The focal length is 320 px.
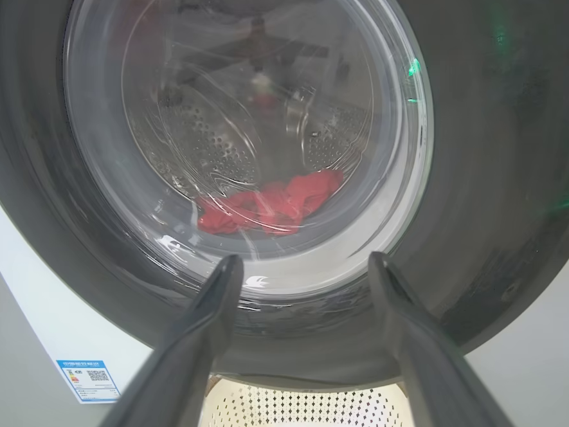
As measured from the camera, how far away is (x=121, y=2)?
26.2cm

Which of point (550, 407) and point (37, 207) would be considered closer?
point (37, 207)

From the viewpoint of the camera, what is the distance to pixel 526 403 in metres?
0.502

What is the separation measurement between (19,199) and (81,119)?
89 mm

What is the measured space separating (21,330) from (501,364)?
976 millimetres

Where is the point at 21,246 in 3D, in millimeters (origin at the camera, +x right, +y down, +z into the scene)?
(-278, 35, 350)

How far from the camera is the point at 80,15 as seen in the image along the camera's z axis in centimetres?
26.1

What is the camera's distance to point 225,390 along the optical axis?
44.1 centimetres

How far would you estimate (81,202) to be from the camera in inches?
12.81

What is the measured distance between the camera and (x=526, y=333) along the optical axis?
623 mm

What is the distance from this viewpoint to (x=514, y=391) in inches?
20.51

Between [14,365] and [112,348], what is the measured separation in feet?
1.216

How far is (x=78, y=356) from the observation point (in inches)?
17.48

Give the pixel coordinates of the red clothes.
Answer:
[272, 206]

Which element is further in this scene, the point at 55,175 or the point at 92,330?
the point at 92,330

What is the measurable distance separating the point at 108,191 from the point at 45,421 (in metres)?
0.469

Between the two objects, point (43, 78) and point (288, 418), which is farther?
point (288, 418)

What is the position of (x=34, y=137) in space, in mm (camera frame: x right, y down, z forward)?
(-218, -67, 286)
